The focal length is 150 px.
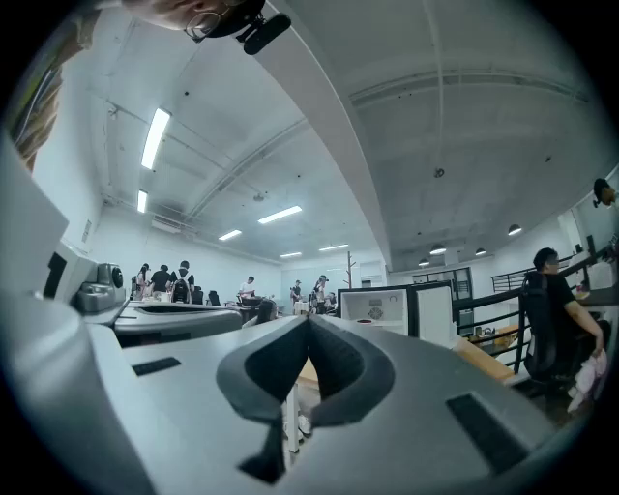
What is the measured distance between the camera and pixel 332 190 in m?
3.438

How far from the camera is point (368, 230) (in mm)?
5534

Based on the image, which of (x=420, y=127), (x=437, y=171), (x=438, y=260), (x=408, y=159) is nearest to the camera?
(x=420, y=127)

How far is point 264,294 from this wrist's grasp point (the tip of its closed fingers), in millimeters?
6768

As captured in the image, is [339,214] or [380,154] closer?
[380,154]

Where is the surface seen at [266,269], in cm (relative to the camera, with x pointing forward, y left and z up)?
(652.0, 201.9, -109.8)

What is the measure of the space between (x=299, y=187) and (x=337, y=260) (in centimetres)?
363.1

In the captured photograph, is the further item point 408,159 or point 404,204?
point 404,204

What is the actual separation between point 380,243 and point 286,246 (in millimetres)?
4723

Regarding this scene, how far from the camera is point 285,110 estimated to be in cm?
149.6

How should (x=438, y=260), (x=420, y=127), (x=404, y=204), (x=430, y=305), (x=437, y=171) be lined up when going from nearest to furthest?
1. (x=430, y=305)
2. (x=420, y=127)
3. (x=437, y=171)
4. (x=404, y=204)
5. (x=438, y=260)

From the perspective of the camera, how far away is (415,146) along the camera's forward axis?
1902mm

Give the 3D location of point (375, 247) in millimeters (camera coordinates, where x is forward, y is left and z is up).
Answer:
(5710, -2689, -105)

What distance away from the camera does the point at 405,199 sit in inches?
127.81

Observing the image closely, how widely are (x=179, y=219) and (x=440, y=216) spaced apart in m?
8.175

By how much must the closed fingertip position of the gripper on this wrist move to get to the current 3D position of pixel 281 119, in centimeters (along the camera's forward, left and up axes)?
(150.5, 38.0, 177.6)

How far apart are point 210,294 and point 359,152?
5769mm

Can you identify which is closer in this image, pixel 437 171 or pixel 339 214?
pixel 437 171

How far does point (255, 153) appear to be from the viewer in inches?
78.81

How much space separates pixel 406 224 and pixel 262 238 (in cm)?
560.1

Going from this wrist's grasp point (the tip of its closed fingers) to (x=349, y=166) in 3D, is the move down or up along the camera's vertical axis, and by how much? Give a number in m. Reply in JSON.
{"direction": "up", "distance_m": 0.682}

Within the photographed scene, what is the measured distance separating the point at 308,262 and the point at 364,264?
239.7cm

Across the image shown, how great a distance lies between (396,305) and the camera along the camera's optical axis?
82.3 cm

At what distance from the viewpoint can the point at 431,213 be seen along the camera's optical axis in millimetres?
3608

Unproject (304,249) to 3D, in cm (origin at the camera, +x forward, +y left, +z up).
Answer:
(663.8, 28.1, -20.5)

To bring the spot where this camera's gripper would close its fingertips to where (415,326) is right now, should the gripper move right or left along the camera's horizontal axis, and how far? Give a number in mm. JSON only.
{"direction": "right", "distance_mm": 536}

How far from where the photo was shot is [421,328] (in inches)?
22.83
